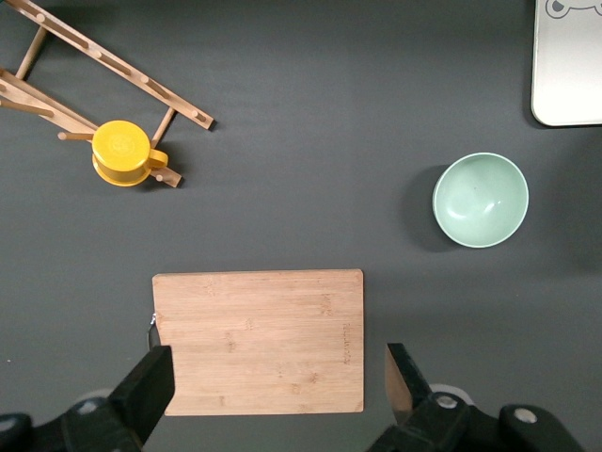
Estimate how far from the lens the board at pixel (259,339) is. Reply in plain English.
The board at pixel (259,339) sits about 58.6 centimeters away.
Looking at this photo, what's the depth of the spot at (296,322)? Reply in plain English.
About 58.1 centimeters.
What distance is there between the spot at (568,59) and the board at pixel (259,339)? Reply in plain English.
roughly 63.9 centimeters
